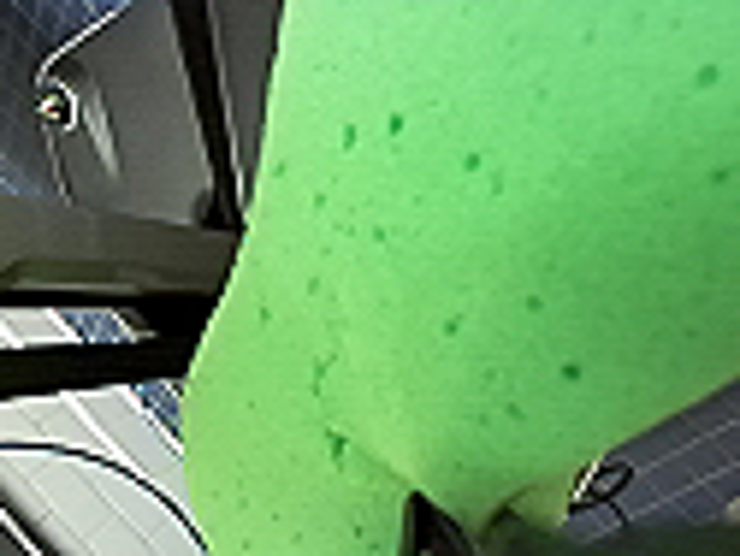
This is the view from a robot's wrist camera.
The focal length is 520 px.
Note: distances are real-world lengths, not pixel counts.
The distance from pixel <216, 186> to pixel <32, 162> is 78.8 centimetres.
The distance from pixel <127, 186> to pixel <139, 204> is 2.2 centimetres.
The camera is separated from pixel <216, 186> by 49.1 centimetres.
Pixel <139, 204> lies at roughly 51.4 centimetres from the camera.
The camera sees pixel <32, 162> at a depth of 104.1 centimetres.
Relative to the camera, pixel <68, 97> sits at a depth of 52.4 centimetres.
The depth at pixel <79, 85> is 51.0 centimetres.
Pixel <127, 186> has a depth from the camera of 51.6 centimetres.
